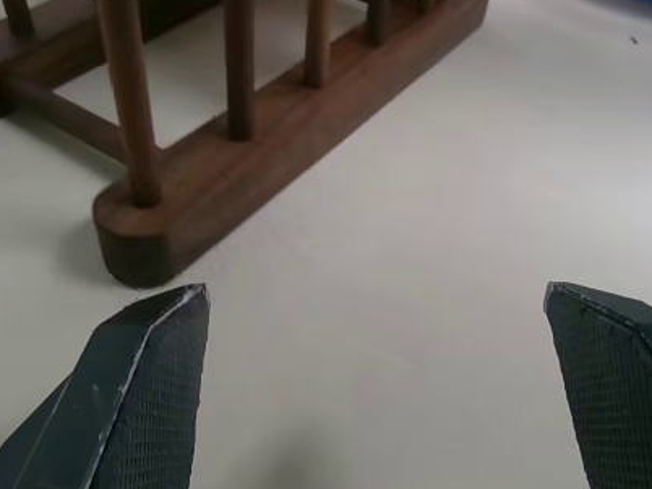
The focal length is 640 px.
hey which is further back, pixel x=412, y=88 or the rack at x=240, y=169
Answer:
pixel x=412, y=88
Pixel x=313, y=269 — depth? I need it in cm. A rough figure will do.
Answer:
18 centimetres
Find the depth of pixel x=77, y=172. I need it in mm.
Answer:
206 millimetres
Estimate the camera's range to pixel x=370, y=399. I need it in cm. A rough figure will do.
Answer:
15 centimetres
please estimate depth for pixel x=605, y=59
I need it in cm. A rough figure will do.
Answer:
29 centimetres
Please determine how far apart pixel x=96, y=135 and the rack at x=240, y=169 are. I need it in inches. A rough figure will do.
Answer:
2 inches
